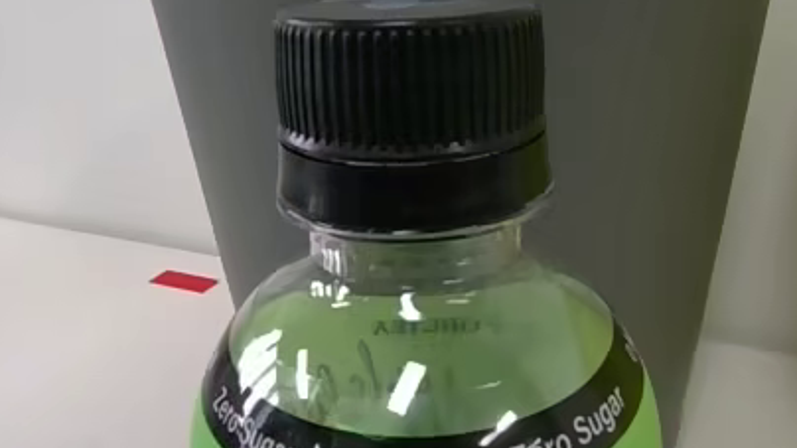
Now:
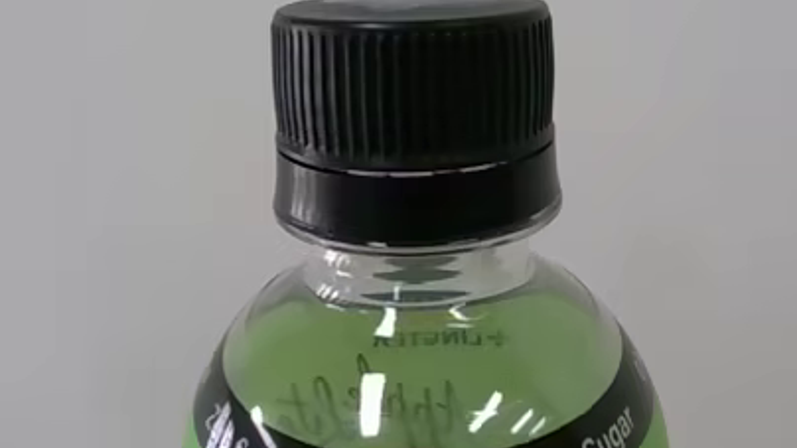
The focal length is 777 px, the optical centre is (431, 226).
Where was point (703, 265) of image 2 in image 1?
out of view
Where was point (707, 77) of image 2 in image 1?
out of view
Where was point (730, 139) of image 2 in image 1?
out of view
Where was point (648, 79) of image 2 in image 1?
out of view
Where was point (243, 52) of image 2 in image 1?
out of view
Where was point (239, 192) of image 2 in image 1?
out of view
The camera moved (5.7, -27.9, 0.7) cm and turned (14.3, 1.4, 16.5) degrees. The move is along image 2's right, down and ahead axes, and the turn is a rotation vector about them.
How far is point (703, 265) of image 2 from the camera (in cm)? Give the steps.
Same point in image 1: out of view, so can't triangulate
Estimated depth ≈ 29.0 cm
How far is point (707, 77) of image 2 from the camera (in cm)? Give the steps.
Same point in image 1: out of view, so can't triangulate
Estimated depth ≈ 28.5 cm
